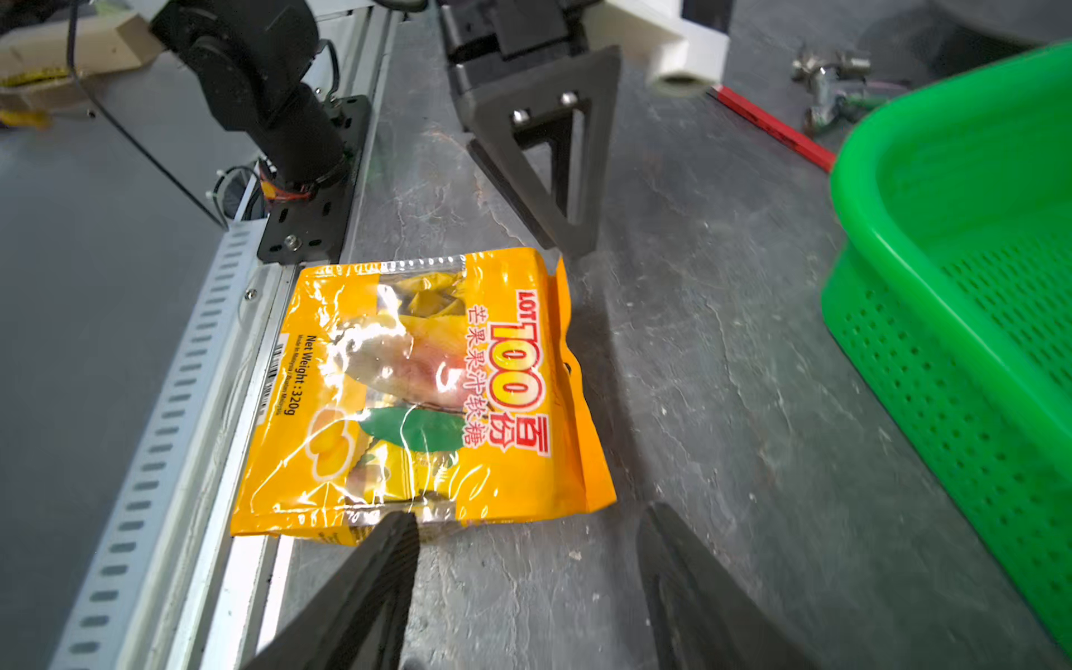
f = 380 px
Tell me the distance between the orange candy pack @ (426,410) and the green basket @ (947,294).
8.2 in

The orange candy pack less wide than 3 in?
nope

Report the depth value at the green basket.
5.2 in

